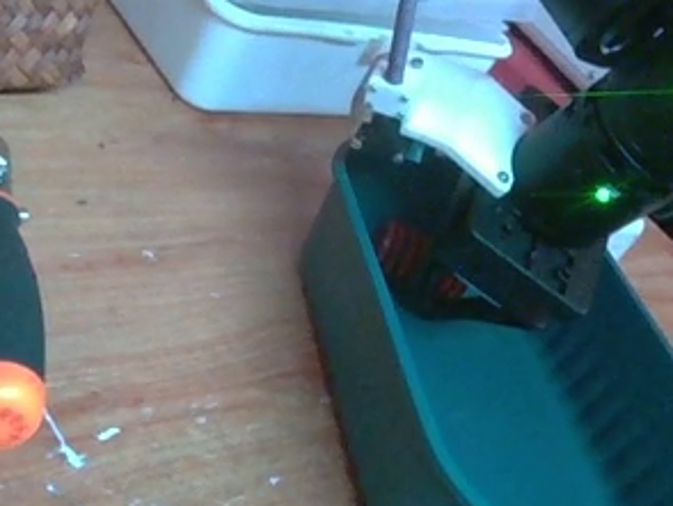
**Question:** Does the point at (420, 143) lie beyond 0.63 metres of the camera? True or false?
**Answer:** False.

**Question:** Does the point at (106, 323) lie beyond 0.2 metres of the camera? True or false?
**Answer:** True.

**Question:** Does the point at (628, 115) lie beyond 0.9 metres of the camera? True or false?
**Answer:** False.

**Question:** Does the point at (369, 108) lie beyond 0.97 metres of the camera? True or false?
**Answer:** False.

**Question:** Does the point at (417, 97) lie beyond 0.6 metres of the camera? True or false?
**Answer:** False.

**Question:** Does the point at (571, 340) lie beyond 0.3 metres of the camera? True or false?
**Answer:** True.

